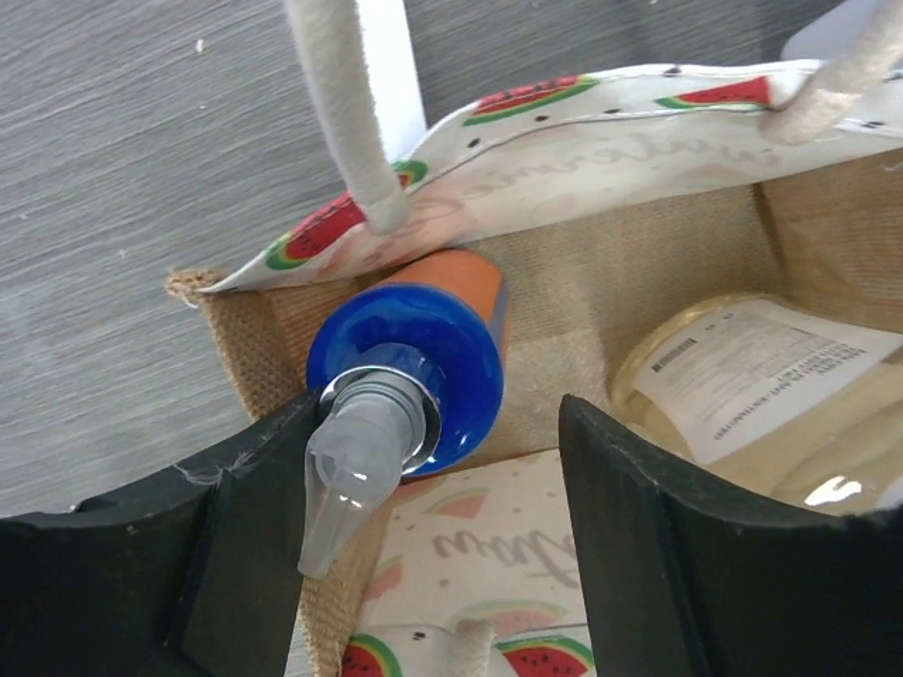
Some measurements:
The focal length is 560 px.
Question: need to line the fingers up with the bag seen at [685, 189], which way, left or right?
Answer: right

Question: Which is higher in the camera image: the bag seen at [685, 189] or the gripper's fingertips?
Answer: The bag seen at [685, 189] is higher in the camera image.

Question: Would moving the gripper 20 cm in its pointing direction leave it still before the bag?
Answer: Nope

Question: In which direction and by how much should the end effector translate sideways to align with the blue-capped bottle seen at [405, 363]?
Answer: For the blue-capped bottle: 0.9 cm to the left.

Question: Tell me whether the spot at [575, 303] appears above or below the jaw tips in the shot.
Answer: The spot at [575, 303] appears above the jaw tips in the shot.

